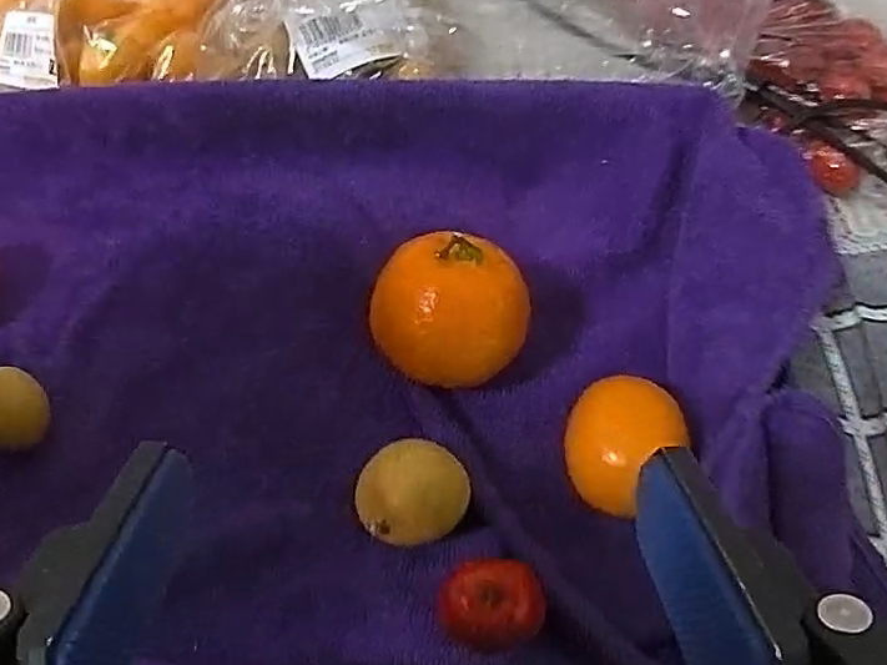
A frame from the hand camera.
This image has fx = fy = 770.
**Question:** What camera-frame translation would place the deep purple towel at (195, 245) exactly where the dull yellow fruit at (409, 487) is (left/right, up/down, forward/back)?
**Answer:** 75 mm to the right / 58 mm down / 86 mm back

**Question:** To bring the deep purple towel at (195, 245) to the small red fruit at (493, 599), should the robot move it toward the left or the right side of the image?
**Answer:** right

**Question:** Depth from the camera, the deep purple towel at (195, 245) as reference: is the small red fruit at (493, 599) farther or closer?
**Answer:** closer

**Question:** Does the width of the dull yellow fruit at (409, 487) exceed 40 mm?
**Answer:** nope

